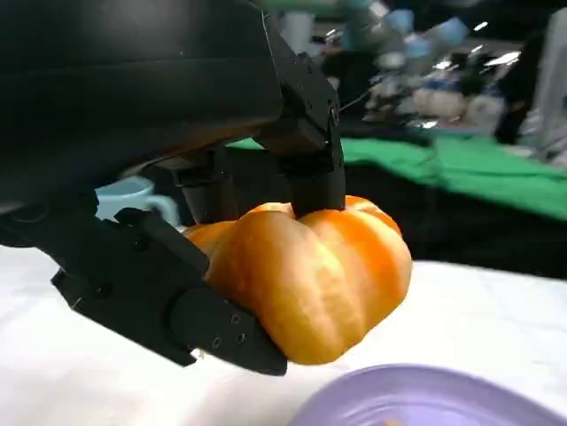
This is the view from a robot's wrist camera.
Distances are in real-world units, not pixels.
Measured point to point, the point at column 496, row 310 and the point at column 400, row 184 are 31 centimeters apart.
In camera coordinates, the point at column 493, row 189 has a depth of 61 centimeters.
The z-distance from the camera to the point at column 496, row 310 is 38 centimeters.
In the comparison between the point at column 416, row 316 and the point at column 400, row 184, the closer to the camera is the point at column 416, row 316.
